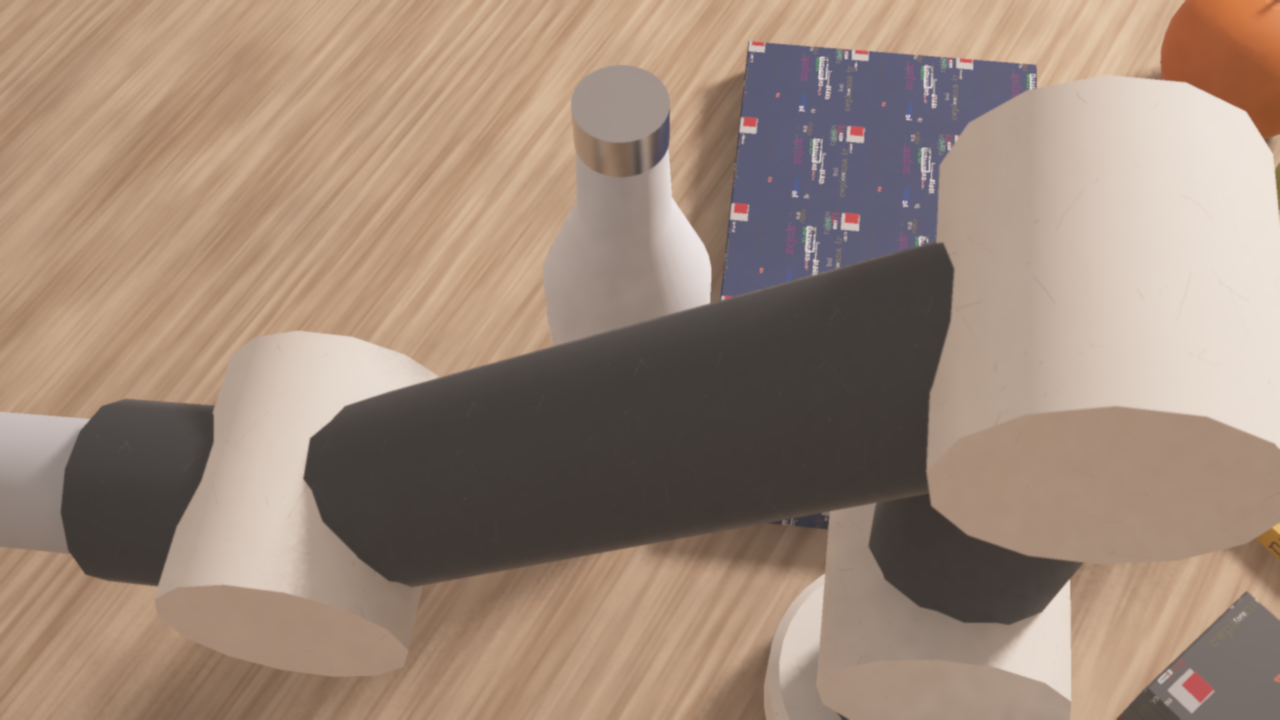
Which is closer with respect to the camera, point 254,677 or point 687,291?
point 687,291

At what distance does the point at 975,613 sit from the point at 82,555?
26.9cm

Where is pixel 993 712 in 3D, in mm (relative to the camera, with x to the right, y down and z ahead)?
(108, 107, 449)

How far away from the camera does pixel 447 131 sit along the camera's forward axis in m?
0.733

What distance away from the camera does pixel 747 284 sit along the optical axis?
0.659 m

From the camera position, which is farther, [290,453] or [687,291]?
[687,291]

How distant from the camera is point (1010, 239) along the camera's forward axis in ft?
1.029

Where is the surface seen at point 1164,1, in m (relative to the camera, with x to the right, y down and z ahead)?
(0.274, -0.187, 0.770)

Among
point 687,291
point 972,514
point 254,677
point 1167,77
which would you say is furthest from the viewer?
point 1167,77

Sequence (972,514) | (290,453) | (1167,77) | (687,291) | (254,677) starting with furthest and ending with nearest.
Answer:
(1167,77)
(254,677)
(687,291)
(290,453)
(972,514)

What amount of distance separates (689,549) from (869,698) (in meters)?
0.176

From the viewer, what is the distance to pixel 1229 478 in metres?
0.300

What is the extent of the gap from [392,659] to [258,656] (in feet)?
0.157

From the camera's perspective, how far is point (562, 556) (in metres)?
0.406

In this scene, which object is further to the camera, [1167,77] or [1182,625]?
[1167,77]

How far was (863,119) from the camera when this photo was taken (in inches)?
27.74

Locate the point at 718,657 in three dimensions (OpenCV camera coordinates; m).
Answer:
(0.032, 0.120, 0.597)

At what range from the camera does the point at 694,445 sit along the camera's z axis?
357mm

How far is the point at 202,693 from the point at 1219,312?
1.446 ft

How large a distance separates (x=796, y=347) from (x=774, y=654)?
24.9 cm

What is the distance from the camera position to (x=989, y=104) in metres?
0.708

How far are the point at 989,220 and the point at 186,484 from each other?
251 mm

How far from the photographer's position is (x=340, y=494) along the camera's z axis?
16.37 inches
